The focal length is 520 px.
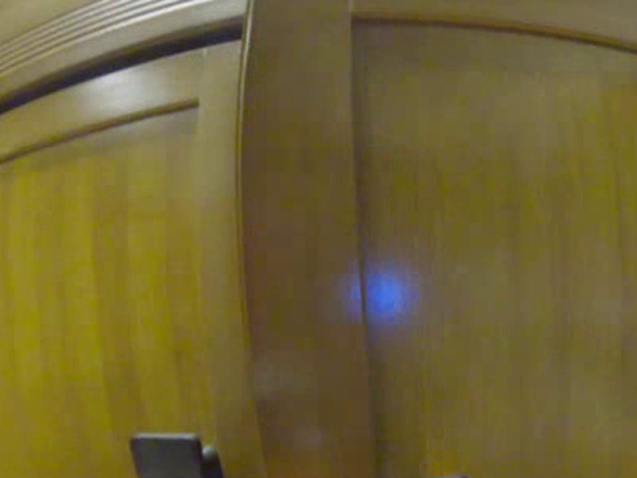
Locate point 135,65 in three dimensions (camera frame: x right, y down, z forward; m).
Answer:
(-0.085, -0.093, 0.212)

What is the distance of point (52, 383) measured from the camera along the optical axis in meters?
0.200

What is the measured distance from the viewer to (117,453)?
0.191m

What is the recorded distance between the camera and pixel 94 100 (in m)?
0.207

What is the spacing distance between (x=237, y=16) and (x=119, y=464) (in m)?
0.218

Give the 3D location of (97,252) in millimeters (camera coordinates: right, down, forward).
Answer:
(-91, 1, 199)

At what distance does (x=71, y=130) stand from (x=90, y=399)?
0.132 m

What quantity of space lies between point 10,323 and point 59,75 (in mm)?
133

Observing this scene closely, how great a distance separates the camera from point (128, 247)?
0.643 ft

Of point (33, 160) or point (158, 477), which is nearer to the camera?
point (158, 477)

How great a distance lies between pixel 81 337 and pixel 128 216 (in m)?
0.060

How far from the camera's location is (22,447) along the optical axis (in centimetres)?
20.3

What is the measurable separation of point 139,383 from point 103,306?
3.9 centimetres

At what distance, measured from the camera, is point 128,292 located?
0.194m

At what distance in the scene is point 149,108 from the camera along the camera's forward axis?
0.200 metres

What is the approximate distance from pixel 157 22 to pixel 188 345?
16.3 centimetres

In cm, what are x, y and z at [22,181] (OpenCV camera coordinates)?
(-13.8, -4.0, 21.2)

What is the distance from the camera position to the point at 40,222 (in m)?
0.207

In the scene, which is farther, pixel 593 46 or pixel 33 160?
pixel 33 160

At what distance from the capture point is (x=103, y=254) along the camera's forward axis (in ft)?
0.651
